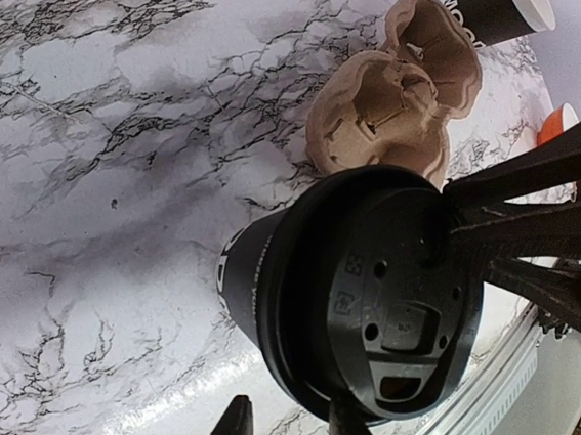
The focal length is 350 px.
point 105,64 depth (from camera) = 17 centimeters.
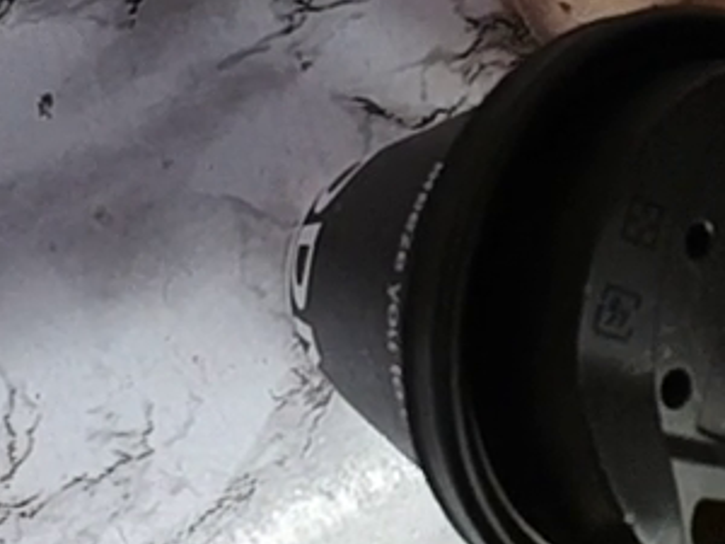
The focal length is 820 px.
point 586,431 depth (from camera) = 8 centimeters.
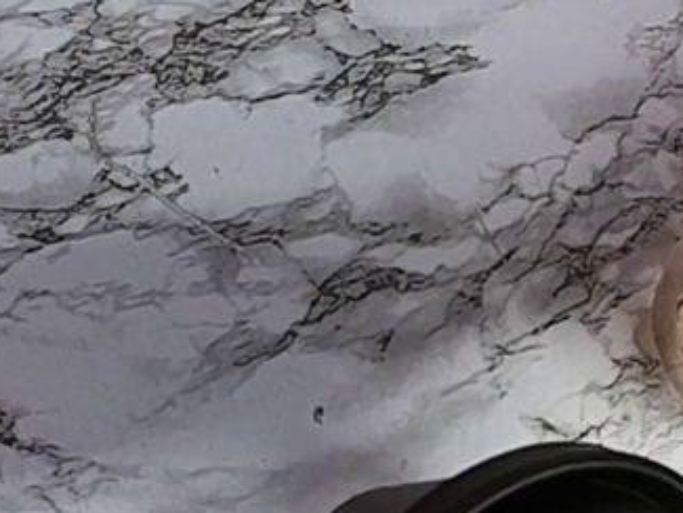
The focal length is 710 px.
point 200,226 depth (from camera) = 22 centimeters.
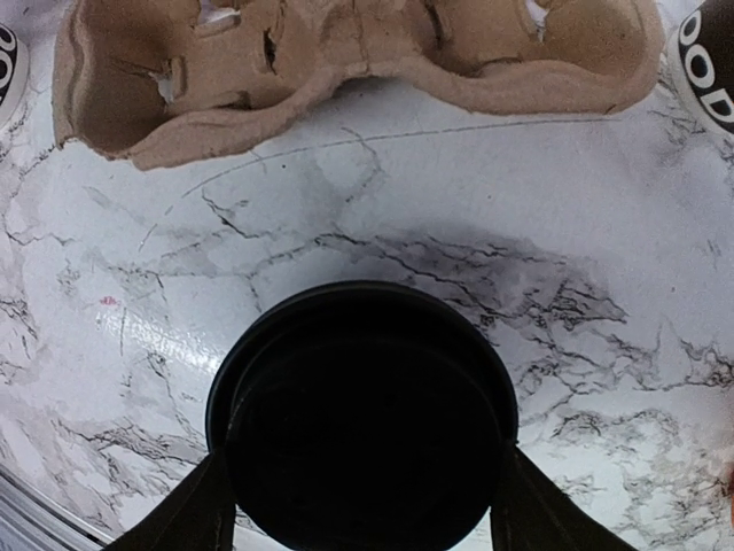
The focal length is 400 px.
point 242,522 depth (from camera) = 16 centimeters.
